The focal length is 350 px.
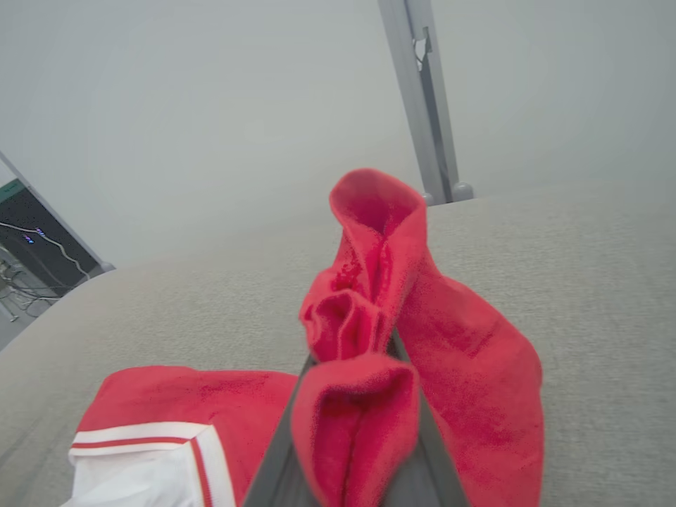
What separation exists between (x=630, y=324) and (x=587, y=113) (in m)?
0.493

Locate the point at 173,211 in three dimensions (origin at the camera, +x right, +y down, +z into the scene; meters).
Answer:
(-0.411, -0.103, 0.895)

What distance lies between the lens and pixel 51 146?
0.871 m

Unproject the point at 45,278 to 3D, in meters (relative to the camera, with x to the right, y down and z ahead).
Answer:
(-1.306, 0.113, 1.574)

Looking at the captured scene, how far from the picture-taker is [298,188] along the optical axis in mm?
762

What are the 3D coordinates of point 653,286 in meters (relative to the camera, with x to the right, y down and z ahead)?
(0.196, 0.020, 0.204)

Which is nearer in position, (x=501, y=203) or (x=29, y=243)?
(x=501, y=203)

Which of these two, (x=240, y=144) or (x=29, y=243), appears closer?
(x=240, y=144)

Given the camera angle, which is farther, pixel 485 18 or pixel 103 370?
pixel 485 18

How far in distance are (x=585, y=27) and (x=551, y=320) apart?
0.501 metres

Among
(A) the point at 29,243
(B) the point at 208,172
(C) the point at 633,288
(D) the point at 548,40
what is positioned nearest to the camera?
(C) the point at 633,288

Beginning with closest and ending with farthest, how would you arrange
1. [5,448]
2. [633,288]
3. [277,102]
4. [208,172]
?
[633,288]
[5,448]
[277,102]
[208,172]

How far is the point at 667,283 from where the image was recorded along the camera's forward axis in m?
0.202

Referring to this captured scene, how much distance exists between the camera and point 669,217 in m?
0.251

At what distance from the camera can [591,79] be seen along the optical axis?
0.517 m

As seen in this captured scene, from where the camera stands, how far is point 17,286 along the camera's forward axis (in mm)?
1730

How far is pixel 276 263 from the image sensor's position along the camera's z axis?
40.4cm

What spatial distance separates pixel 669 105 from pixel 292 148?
623mm

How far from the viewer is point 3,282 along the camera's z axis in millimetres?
1781

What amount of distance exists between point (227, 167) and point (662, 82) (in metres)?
0.770

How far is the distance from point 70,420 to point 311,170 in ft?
1.848

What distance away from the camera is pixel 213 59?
2.149ft

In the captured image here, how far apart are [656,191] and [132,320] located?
55.2 cm
